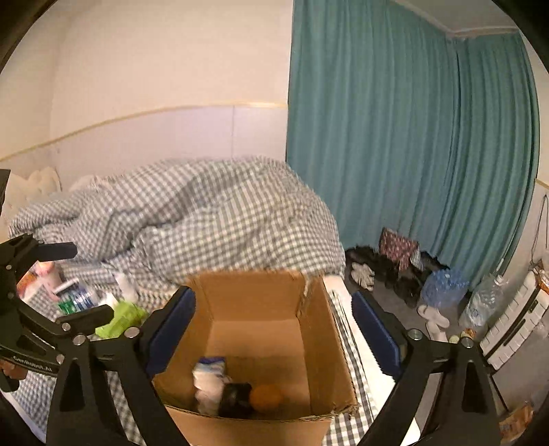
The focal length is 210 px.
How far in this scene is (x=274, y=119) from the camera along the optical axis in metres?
1.177

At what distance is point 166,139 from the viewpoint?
114.6 cm

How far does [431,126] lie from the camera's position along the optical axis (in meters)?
1.278

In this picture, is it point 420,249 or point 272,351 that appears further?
point 420,249

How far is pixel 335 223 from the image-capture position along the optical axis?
2.432 ft

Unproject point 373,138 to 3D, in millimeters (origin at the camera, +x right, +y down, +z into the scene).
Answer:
(733, -677, 1345)

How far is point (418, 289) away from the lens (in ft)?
4.297

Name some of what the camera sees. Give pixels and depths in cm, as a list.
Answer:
- cardboard box [319, 329]: 33.9 cm

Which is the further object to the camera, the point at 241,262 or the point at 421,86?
the point at 421,86

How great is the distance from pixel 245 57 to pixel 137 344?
1.431 metres

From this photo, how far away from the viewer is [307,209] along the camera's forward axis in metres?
0.629

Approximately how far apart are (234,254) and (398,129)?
1.571m

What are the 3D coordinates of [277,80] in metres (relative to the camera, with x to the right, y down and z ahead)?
(0.020, -0.916, 1.064)

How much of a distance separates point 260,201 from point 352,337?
404 millimetres

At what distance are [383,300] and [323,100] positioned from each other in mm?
1440

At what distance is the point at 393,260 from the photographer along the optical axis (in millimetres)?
1587

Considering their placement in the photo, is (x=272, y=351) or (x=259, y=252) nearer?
(x=272, y=351)

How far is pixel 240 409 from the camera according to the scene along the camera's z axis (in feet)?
0.820
